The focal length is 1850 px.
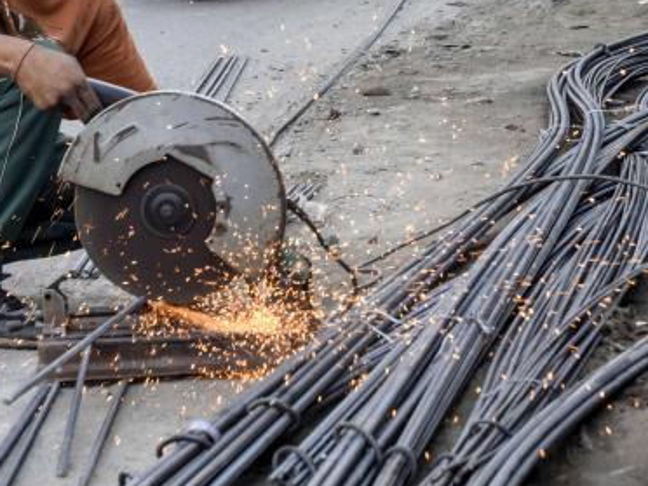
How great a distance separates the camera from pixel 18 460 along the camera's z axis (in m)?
3.86

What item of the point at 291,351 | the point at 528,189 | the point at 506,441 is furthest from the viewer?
the point at 528,189

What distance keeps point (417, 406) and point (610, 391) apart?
0.41 metres

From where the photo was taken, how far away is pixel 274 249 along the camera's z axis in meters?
4.34

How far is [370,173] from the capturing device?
6.11 metres

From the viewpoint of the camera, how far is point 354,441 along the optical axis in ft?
11.5

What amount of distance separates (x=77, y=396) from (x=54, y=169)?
0.87 m

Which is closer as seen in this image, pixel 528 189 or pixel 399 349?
pixel 399 349

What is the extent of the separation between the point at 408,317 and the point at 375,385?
429 mm

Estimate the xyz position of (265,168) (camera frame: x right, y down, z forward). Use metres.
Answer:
(-0.13, -0.17, 4.28)

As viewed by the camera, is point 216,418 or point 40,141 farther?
point 40,141

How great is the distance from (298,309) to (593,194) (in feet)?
3.57

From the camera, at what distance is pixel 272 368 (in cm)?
419

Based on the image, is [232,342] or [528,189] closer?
[232,342]

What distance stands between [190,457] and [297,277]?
996mm

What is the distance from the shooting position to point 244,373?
423 centimetres

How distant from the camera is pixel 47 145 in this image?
4.68 m

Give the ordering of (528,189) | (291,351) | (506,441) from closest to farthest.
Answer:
(506,441), (291,351), (528,189)

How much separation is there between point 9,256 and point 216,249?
0.80 m

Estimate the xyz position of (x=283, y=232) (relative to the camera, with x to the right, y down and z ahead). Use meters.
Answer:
(-0.10, -0.02, 4.34)

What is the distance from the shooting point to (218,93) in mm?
7246

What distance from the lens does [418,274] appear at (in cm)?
456

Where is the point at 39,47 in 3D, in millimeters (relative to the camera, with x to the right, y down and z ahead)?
(-646, -444, 4250)
